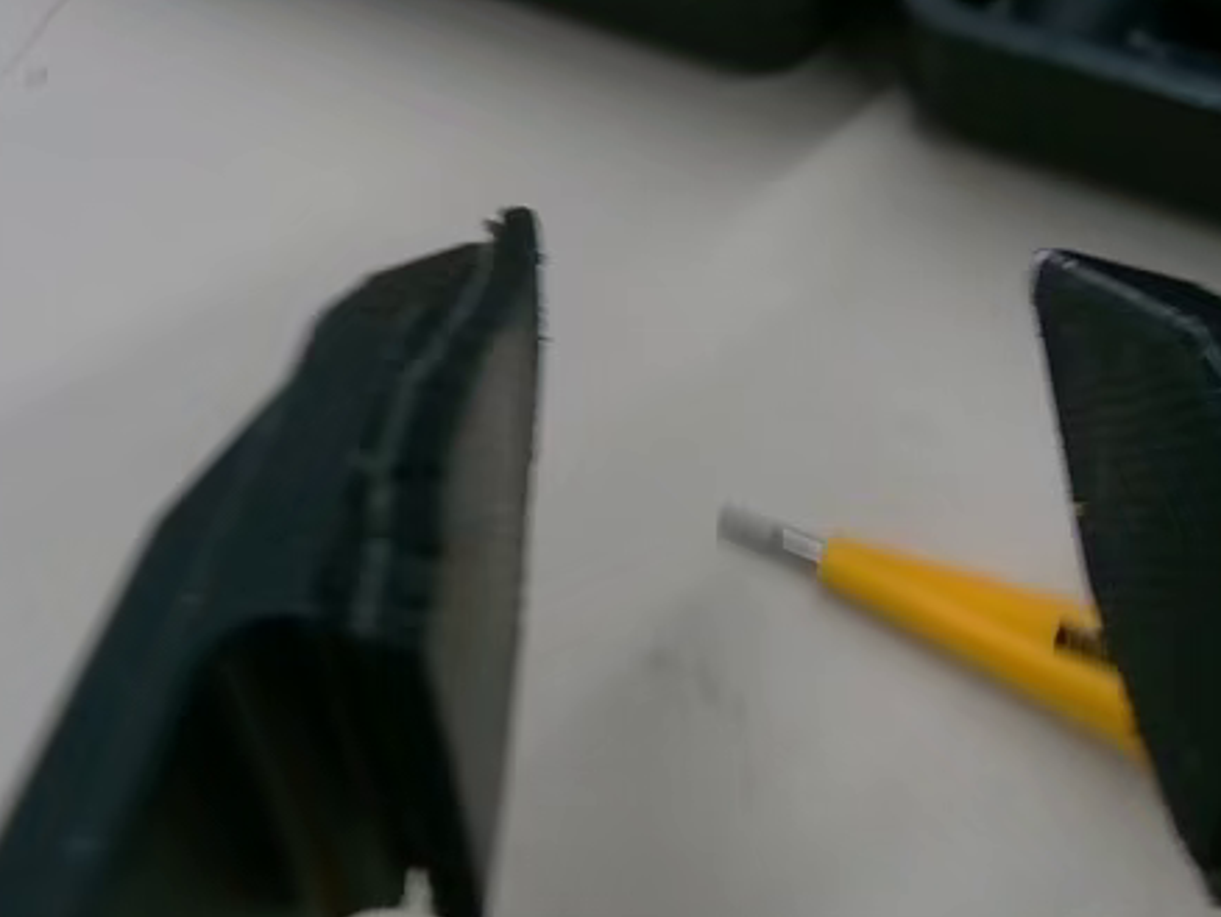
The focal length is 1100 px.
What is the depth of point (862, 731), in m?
0.139
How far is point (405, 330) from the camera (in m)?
0.071
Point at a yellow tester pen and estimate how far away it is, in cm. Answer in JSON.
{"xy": [1030, 636], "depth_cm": 13.9}
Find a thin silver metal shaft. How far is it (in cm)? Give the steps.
Location: (756, 530)
Endpoints: (721, 520), (822, 553)
Size in the image = √((822 - 721)² + (553 - 520)²) = 106 px
True size ≈ 1.5 cm
Depth = focal length × true size / size in the image = 1100 × 1.5 / 106 = 15.6 cm
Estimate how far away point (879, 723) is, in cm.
13.9
